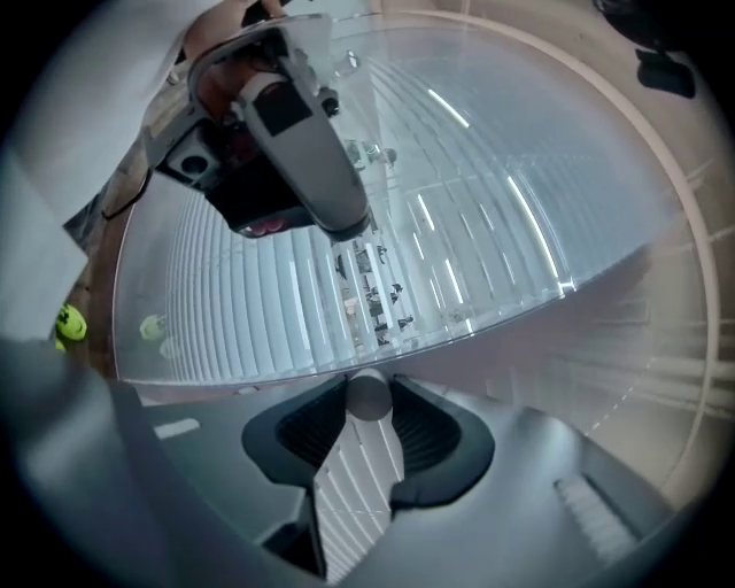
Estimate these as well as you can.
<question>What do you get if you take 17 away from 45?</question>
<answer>Taking 17 away from 45 leaves 28.</answer>
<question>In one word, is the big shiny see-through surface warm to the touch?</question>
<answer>Unknown</answer>
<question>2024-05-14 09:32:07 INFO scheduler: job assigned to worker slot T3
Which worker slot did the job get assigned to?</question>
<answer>Worker slot T3</answer>
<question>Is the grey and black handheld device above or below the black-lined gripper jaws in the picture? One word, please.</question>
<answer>Above</answer>
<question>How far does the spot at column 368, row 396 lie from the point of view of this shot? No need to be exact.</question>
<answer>107 mm</answer>
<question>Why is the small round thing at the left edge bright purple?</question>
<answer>It isn't purple; it's a bright yellow-green.</answer>
